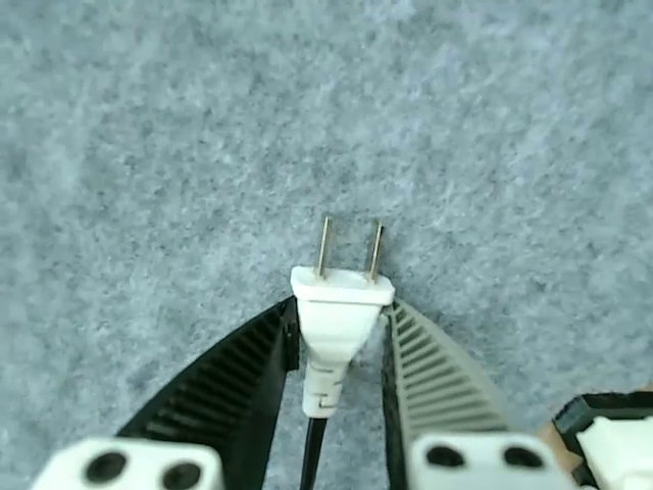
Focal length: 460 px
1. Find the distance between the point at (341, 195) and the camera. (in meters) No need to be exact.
About 0.10 m.
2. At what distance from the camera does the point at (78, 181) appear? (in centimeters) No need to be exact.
About 10 cm.
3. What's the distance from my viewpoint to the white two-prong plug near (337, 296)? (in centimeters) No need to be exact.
About 11 cm.
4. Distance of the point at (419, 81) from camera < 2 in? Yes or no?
No.
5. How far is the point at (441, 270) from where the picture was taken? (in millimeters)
About 112 mm.
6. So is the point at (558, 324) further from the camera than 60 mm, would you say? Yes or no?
Yes.
